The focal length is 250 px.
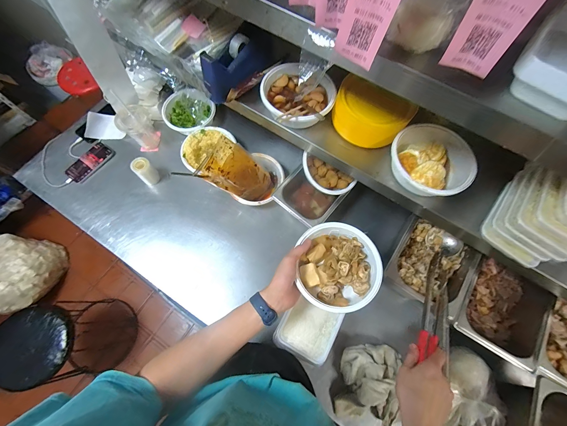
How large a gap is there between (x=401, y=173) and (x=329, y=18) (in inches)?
12.56

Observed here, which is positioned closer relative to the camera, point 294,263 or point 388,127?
point 294,263

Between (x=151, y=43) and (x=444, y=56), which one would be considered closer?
(x=444, y=56)

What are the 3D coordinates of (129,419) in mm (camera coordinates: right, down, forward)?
(-189, 253, 310)

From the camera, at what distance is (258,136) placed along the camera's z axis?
91.1cm

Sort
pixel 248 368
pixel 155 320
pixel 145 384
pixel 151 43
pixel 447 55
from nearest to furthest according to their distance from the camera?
1. pixel 447 55
2. pixel 145 384
3. pixel 248 368
4. pixel 151 43
5. pixel 155 320

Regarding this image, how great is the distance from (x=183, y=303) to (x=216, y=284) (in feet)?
0.327

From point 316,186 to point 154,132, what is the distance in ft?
1.853

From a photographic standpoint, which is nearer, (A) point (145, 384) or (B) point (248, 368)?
(A) point (145, 384)

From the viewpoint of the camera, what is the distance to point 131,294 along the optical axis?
140.9cm

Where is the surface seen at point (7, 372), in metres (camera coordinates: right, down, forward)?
(-0.912, 0.526, 0.835)

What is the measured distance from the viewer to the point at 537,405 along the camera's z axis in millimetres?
499

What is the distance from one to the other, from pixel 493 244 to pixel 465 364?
285 mm

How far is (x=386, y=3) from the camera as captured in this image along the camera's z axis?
27.6 cm

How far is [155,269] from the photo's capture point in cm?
71.0

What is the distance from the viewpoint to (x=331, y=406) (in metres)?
0.603

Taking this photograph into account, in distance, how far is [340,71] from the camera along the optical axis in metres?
0.570

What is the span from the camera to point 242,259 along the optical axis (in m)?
0.727

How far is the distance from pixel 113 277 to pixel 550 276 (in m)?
1.835

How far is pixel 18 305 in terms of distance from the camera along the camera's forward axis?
118.6 cm

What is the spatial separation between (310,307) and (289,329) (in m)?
0.065

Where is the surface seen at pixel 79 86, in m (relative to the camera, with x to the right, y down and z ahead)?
(-1.199, -0.746, 1.489)

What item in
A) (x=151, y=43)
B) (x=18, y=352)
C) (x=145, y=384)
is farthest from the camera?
(x=18, y=352)
